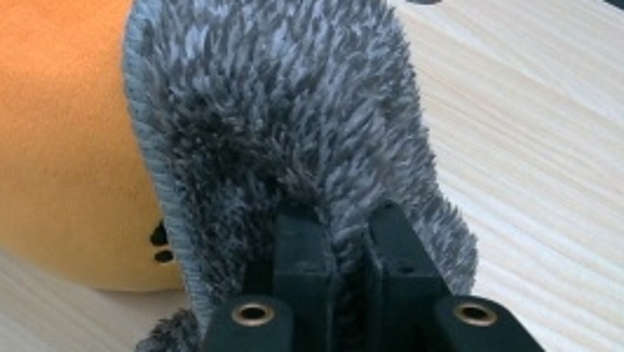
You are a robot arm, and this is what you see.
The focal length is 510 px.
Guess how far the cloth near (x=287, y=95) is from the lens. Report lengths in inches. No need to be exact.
3 in
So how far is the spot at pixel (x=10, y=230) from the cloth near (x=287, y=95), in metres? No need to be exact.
0.10 m
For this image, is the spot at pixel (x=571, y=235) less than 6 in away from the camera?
no
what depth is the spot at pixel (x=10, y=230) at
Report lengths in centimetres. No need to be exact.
14 cm
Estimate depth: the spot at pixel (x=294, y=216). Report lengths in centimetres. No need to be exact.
9 cm
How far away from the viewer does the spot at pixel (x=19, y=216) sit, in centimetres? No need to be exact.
13 cm
